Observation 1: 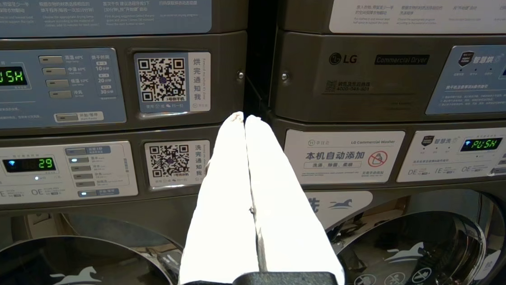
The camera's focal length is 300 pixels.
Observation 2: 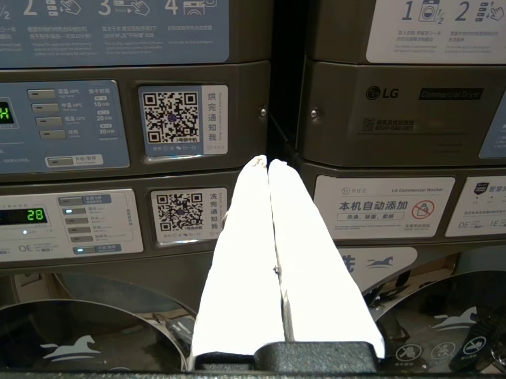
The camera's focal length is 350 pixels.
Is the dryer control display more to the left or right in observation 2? left
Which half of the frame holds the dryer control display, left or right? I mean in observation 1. right
